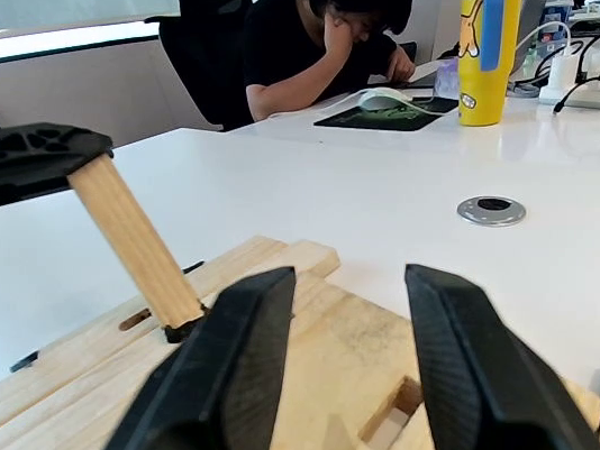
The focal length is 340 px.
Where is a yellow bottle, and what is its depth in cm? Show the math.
Pixel: (489, 0)
Edge pixels: (460, 50), (514, 53)
Span in the image = sqrt((514 - 460)^2 + (53 - 50)^2) = 54 px
Actual span: about 7.6 cm
Depth = focal length * actual span / span in the image = 340 * 7.6 / 54 = 47.9 cm
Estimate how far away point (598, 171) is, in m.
0.360
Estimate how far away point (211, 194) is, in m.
0.437
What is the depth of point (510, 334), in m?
0.064
